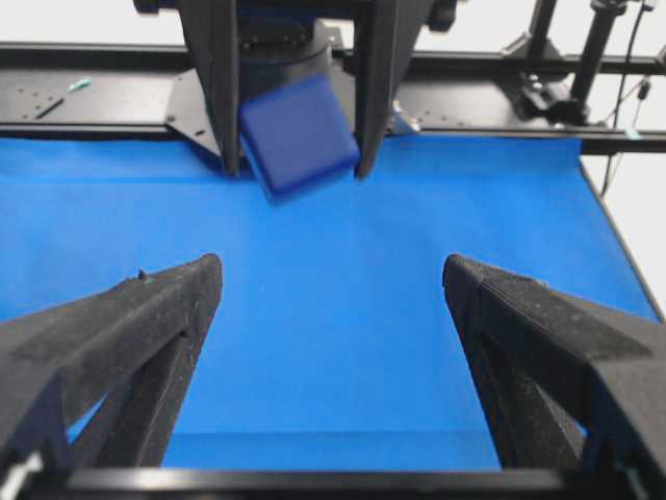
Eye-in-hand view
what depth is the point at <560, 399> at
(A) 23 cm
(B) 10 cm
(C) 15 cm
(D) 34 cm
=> (B) 10 cm
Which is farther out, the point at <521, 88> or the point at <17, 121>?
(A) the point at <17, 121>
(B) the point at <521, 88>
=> (B) the point at <521, 88>
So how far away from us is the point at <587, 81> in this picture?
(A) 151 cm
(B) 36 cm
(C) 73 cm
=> (C) 73 cm
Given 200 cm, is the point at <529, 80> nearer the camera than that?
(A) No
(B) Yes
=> (B) Yes
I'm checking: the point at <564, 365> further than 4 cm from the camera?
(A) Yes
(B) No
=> (A) Yes
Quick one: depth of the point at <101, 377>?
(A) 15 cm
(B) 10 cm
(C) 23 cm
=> (B) 10 cm
